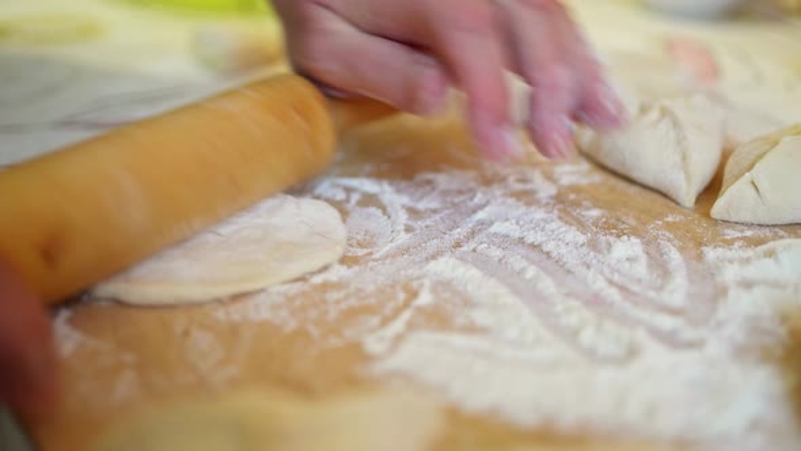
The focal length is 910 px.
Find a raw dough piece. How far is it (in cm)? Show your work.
Pixel: (238, 254)
Endpoints: (94, 295), (341, 222)
Apparent size = √((341 − 94)² + (295 − 222)²) = 258 px
Real size ≈ 10.5 cm
Distance = focal length × real size / apparent size = 910 × 10.5 / 258 = 37.0 cm
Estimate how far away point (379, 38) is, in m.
0.432
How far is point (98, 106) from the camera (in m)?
0.502
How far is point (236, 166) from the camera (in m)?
0.385
